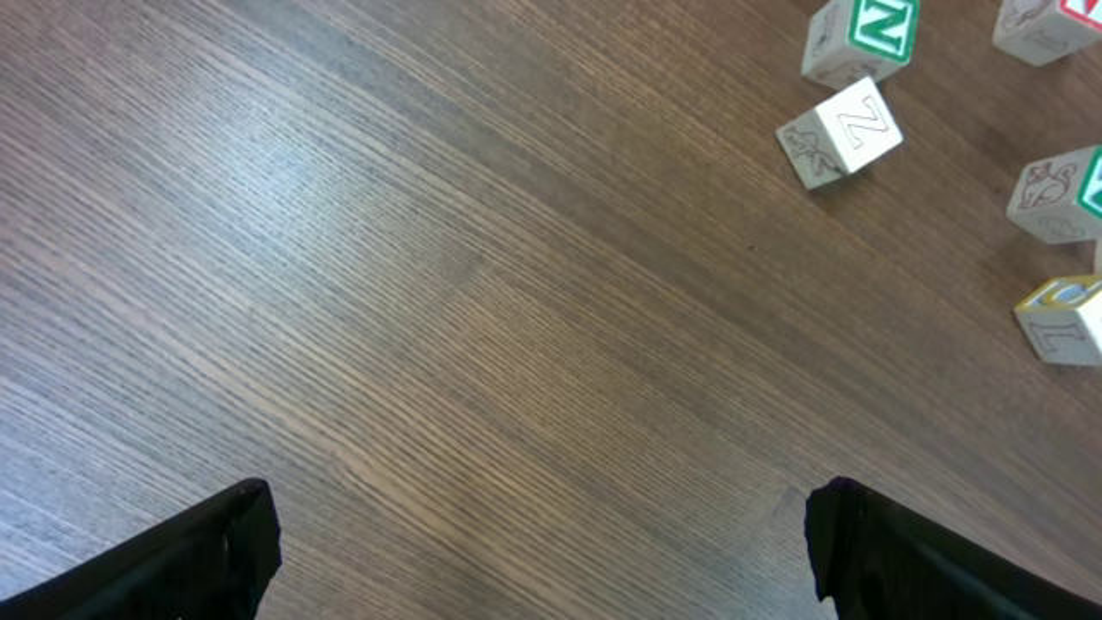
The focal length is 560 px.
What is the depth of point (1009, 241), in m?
0.273
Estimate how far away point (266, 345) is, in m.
0.210
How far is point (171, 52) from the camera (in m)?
0.209
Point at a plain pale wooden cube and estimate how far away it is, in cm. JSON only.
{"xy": [844, 135], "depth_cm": 22.4}
